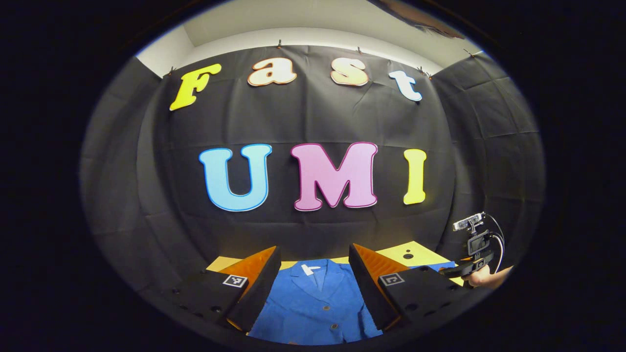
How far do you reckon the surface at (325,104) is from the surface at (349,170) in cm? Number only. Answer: 35.1
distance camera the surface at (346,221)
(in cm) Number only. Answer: 68.4
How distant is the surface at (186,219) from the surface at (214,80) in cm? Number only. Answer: 86.8
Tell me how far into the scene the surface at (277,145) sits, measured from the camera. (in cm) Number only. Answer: 62.3
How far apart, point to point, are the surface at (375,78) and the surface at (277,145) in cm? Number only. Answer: 64.5
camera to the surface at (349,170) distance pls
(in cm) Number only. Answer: 64.6
